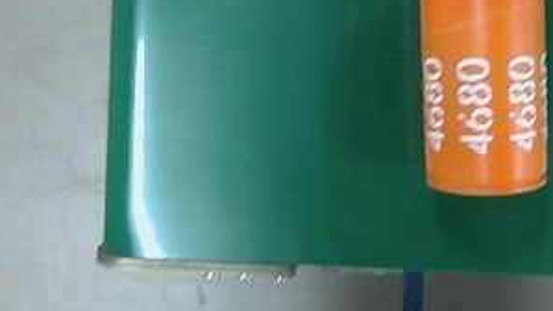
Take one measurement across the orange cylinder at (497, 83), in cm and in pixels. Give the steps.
Physical size ≈ 4.6 cm
Edge pixels: (422, 85), (546, 83)
Size in the image = √((546 − 422)² + (85 − 83)²) = 124 px
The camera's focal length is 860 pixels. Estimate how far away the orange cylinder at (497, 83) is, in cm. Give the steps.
Distance from the camera = focal length × physical size / size in the image = 860 × 4.6 / 124 = 31.9 cm
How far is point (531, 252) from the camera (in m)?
0.351
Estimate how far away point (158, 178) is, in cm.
34.1
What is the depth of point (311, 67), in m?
0.341
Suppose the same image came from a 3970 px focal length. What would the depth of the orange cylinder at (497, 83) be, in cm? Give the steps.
Distance from the camera = focal length × physical size / size in the image = 3970 × 4.6 / 124 = 147.3 cm
